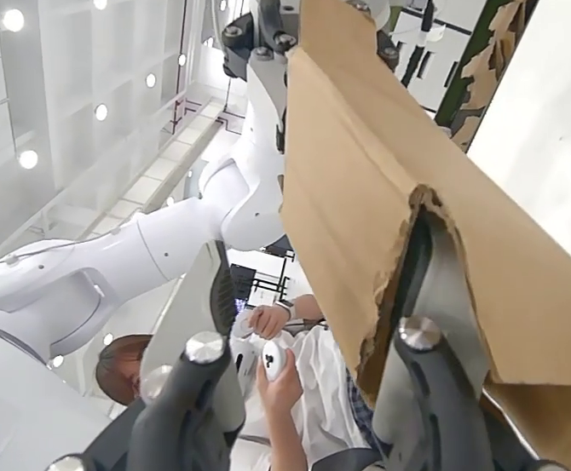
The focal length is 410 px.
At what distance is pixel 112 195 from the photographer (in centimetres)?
617.0

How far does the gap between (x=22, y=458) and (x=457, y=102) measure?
1155mm

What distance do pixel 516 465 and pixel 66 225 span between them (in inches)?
236.21

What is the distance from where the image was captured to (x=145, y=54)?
19.864 feet

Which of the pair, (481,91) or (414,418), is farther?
(481,91)

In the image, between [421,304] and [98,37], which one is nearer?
[421,304]

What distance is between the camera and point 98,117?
5.560 m

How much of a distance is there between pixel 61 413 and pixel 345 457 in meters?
0.576

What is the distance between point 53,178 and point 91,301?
5298 millimetres

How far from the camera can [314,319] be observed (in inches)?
40.49

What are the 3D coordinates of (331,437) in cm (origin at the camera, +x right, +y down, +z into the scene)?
(9.5, 44.8, 87.7)

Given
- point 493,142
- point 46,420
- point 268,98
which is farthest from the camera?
point 493,142

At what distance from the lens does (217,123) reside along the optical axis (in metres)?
6.911

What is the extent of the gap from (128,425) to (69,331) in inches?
19.04

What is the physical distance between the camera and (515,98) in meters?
0.494

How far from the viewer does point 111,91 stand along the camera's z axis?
5.624 m

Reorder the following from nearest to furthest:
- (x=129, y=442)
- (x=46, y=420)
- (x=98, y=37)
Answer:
(x=129, y=442), (x=46, y=420), (x=98, y=37)

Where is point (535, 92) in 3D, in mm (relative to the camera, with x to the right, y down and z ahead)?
(291, -169, 448)

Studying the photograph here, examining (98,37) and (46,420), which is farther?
(98,37)

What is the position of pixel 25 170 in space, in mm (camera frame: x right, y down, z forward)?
(-2925, -720, 4784)

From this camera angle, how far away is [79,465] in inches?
2.76

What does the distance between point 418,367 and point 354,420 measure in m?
0.827

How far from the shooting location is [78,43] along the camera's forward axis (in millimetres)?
4881
